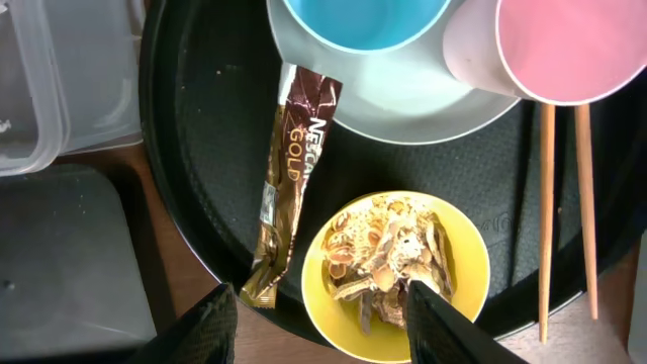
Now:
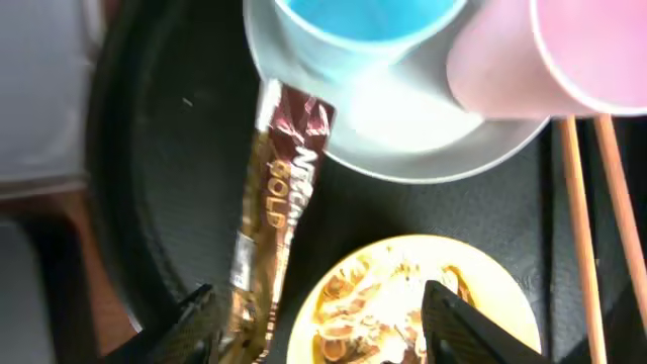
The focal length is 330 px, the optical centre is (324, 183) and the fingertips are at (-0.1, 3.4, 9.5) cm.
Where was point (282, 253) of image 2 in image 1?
[298, 200]
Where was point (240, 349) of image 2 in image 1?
[267, 267]
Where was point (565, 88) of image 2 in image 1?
[516, 86]
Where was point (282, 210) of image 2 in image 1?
[298, 167]
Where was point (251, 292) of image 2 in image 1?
[274, 227]
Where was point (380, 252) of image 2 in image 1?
[376, 200]
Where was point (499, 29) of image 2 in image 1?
[475, 28]
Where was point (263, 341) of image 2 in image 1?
[284, 262]
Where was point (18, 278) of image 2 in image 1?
[107, 213]
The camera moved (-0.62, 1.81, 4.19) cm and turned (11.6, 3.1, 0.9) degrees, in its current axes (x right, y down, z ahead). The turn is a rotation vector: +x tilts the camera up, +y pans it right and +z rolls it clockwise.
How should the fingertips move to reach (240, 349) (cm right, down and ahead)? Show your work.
Match in image 1: (267, 267)
Lens distortion: small
Without the rotation = (267, 267) rotated by (-11.6, -3.1, -0.9) degrees = (245, 346)
Shift in x = 245 - 240 = 5 px, too small to triangulate
Depth by eye: about 17.1 cm
Right of the camera = (x - centre x) * depth / focal length = (240 - 324) * 17.1 / 330 = -4.4 cm
Down from the camera = (y - centre y) * depth / focal length = (349 - 183) * 17.1 / 330 = 8.6 cm
From the fingertips = (right, down, depth) - fingertips = (-4.4, 8.6, 17.1) - (-0.1, 3.4, 9.5) = (-4.3, 5.2, 7.6) cm
Would closing now pinch that exact spot? no
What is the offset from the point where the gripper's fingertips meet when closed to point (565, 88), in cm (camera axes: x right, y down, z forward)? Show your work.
Match in image 1: (516, 86)
Lens distortion: small
Without the rotation = (516, 86) rotated by (-11.6, -3.1, -0.9) degrees = (485, 154)
Shift in x = 485 - 565 = -80 px
Pixels from centre = 485 - 324 = 161 px
Depth = (focal length * move right - pixels from centre * move ahead) / shift = (330 * (-0.62) - 161 * 4.19) / (-80) = (-204.6 - 674.59) / (-80) = -879.19 / (-80) = 11.0 cm
Right of the camera: about 8.2 cm
Down from the camera: about -3.2 cm
From the fingertips = (right, down, depth) - fingertips = (8.2, -3.2, 11.0) - (-0.1, 3.4, 9.5) = (8.3, -6.6, 1.5) cm
Would closing now pinch that exact spot? no
